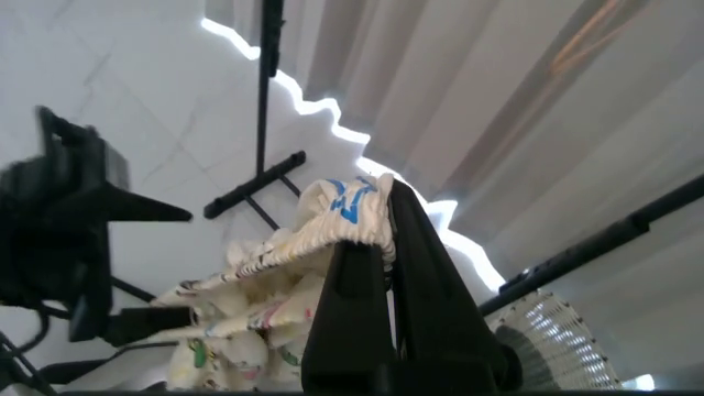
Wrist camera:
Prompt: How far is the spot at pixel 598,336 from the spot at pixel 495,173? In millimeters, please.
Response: 588 mm

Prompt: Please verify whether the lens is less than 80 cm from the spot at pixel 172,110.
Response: no

